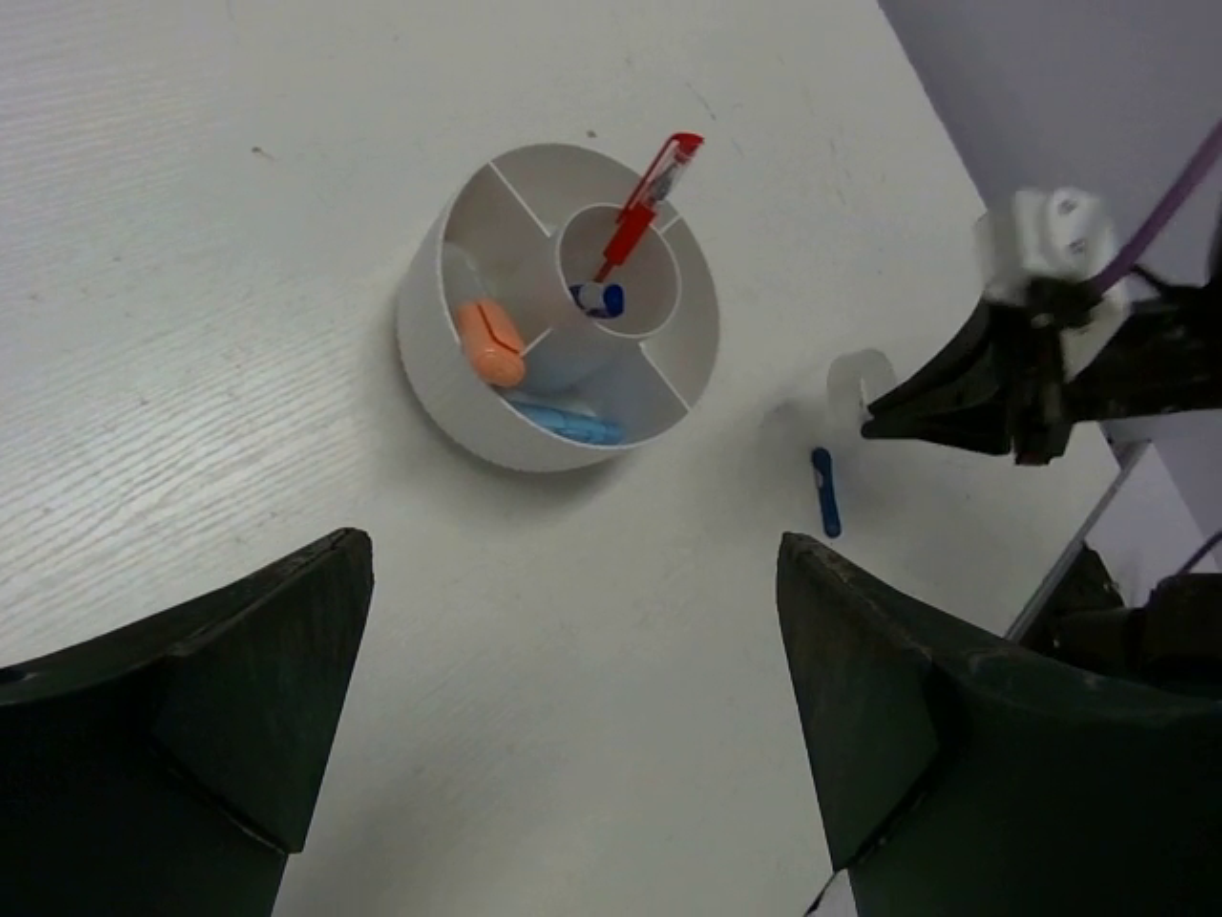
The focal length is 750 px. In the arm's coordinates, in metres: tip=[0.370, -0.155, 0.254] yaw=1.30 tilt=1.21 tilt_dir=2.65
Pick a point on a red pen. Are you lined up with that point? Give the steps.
Red pen: at (659, 180)
Where the gripper would land if lowered vertically: (332, 617)
Offset right in the image ≈ 0.087 m
Offset up in the image ≈ 0.175 m
Image right, in the arm's axes = (cos(yaw), sin(yaw)) = (cos(1.30), sin(1.30)) = (0.267, 0.964)
Image up, in the arm's axes = (-sin(yaw), cos(yaw)) = (-0.964, 0.267)
Move = offset right · image right + offset up · image up = 0.087 · (0.267, 0.964) + 0.175 · (-0.964, 0.267) = (-0.145, 0.131) m
Target = tip + move = (0.370, -0.155) + (-0.145, 0.131) = (0.225, -0.024) m
Length of the move = √((-0.145)² + 0.131²) = 0.195 m
Lined up (within 0.02 m)? 0.195 ≥ 0.02, so no
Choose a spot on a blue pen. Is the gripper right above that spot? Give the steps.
Blue pen: at (821, 457)
Where the gripper would land if lowered vertically: (332, 617)
Offset right in the image ≈ 0.319 m
Offset up in the image ≈ 0.122 m
Image right, in the arm's axes = (cos(yaw), sin(yaw)) = (cos(1.30), sin(1.30)) = (0.267, 0.964)
Image up, in the arm's axes = (-sin(yaw), cos(yaw)) = (-0.964, 0.267)
Move = offset right · image right + offset up · image up = 0.319 · (0.267, 0.964) + 0.122 · (-0.964, 0.267) = (-0.032, 0.340) m
Target = tip + move = (0.370, -0.155) + (-0.032, 0.340) = (0.338, 0.185) m
Length of the move = √((-0.032)² + 0.340²) = 0.342 m
Lined up (within 0.02 m)? 0.342 ≥ 0.02, so no
